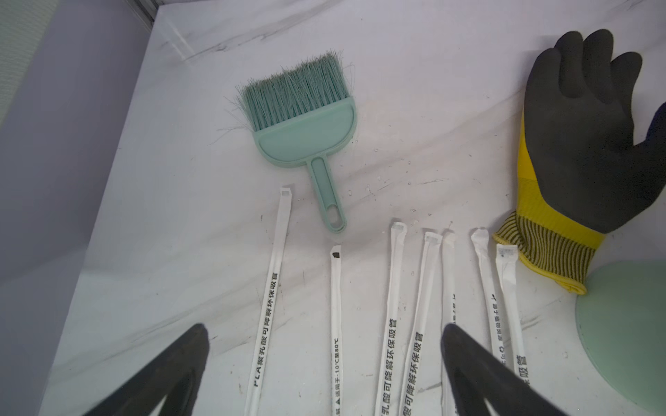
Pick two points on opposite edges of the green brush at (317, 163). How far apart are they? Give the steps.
Actual size ≈ 19.0 cm
Endpoints: (284, 70), (341, 230)
Size in the image = sqrt((341 - 284)^2 + (230 - 70)^2) = 170 px
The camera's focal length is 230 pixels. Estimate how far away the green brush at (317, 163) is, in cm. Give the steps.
Depth = focal length * actual size / size in the image = 230 * 19.0 / 170 = 25.7 cm
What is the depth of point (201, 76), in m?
0.307
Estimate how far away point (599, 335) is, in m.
0.172
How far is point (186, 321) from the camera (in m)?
0.228
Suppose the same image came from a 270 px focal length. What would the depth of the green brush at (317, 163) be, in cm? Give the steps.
Depth = focal length * actual size / size in the image = 270 * 19.0 / 170 = 30.2 cm
